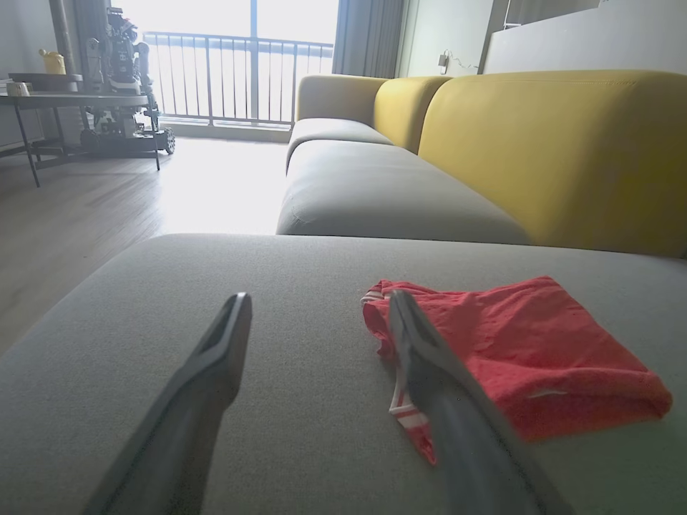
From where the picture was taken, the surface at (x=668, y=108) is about 0.67 m away.
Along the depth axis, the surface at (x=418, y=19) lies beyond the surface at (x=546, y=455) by 2.64 m.
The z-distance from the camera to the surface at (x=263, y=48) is 3.62 m.
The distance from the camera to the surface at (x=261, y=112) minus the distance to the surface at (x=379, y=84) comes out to 1.08 m.
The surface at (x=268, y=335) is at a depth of 0.32 m.
